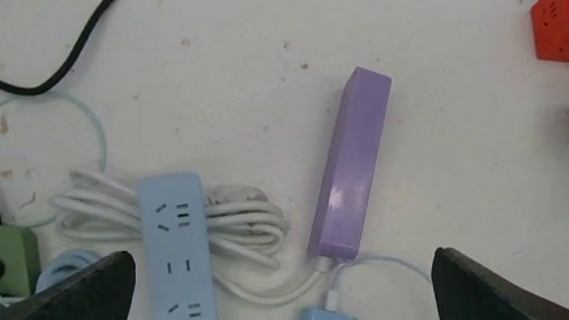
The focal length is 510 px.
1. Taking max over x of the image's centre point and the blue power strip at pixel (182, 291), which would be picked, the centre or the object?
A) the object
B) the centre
B)
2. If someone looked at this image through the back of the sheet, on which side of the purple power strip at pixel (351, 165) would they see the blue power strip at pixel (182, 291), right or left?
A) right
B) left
A)
